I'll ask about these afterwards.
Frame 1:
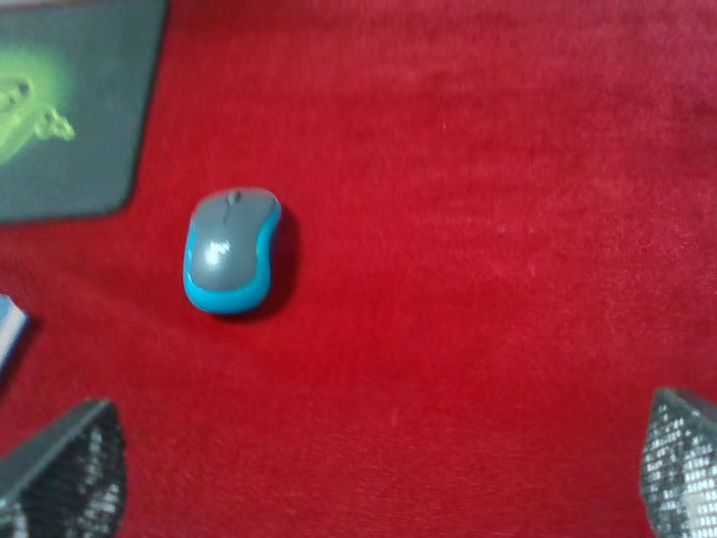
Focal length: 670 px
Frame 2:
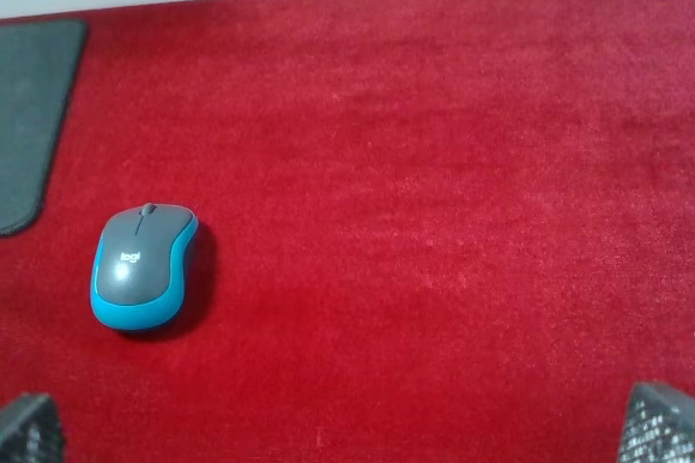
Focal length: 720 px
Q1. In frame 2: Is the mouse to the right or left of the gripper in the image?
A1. Left.

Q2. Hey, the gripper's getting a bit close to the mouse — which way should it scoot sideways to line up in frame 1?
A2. Left.

